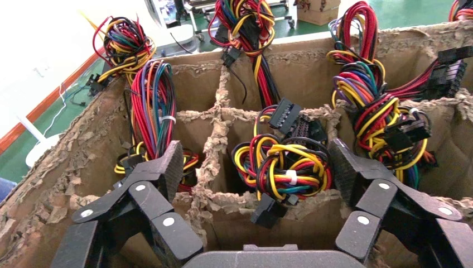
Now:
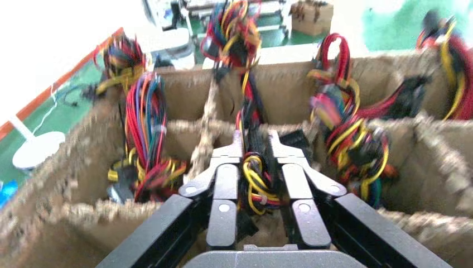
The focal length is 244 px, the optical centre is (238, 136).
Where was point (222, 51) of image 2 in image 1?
[232, 33]
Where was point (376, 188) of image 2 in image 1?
[414, 174]
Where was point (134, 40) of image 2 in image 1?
[136, 22]
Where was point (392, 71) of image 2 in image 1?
[423, 47]
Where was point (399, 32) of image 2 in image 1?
[409, 18]
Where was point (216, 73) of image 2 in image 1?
[226, 58]
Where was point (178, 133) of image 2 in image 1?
[189, 123]
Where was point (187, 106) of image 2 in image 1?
[197, 96]
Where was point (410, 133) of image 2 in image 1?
[450, 113]
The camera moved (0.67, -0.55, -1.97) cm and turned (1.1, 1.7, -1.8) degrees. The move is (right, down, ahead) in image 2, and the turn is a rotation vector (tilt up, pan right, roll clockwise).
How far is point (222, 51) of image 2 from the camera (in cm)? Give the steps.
In image 1: (232, 33)
Lens distortion: small
Corrected for the turn = (232, 33) rotated by (-1.1, -1.7, 1.8) degrees = (228, 38)
Parallax in y = 38 - 51 = -13 px
Pixels from centre = 38 - 136 = -98 px
Depth = (focal length × move down - pixels from centre × move ahead) / parallax = (244 × (-0.55) - (-98) × (-1.97)) / (-13) = (-134.2 - 193.06) / (-13) = -327.26 / (-13) = 25.2 cm
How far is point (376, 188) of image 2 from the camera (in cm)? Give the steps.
In image 1: (414, 174)
Lens distortion: small
Corrected for the turn = (414, 174) rotated by (-1.1, -1.7, 1.8) degrees = (402, 183)
Parallax in x = 402 - 376 = 26 px
Pixels from centre = 402 - 238 = 164 px
Depth = (focal length × move right - pixels from centre × move ahead) / parallax = (244 × 0.67 - 164 × (-1.97)) / 26 = (163.48 - (-323.08)) / 26 = 486.56 / 26 = 18.7 cm
